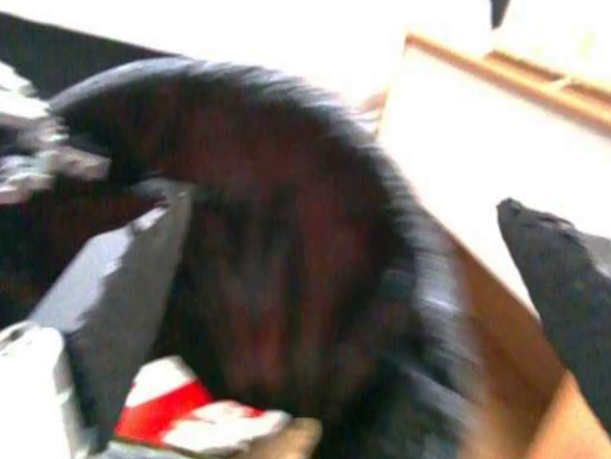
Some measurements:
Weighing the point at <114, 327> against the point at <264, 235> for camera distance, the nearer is the point at <114, 327>.
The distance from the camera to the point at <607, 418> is 3.2 inches.
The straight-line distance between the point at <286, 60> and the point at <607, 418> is 22.0 inches.
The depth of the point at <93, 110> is 9.0 inches.
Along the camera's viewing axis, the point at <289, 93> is 8.9 inches out.
